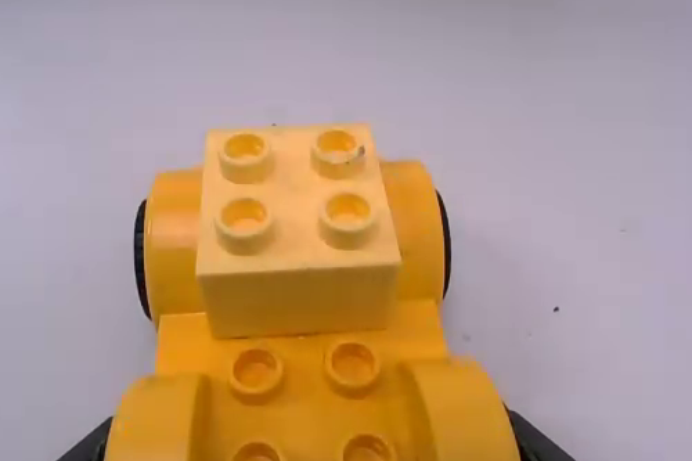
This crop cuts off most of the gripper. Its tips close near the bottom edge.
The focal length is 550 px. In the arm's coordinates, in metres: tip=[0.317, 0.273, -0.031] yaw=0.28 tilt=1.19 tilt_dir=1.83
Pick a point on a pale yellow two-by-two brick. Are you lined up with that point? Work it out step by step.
Pale yellow two-by-two brick: pixel (299, 255)
Where the gripper would land if lowered straight down: (315, 444)
Offset right in the image: about -0.004 m
Offset up in the image: about 0.017 m
Image right, in the arm's axes = (cos(yaw), sin(yaw)) = (cos(0.28), sin(0.28)) = (0.961, 0.276)
Image up, in the arm's axes = (-sin(yaw), cos(yaw)) = (-0.276, 0.961)
Move = offset right * image right + offset up * image up = -0.004 * (0.961, 0.276) + 0.017 * (-0.276, 0.961) = (-0.009, 0.015) m
New position = tip + move = (0.317, 0.273) + (-0.009, 0.015) = (0.308, 0.288) m
Distance to move = sqrt((-0.009)^2 + 0.015^2) = 0.017 m
Lined up (within 0.02 m)? 0.017 < 0.02, so yes
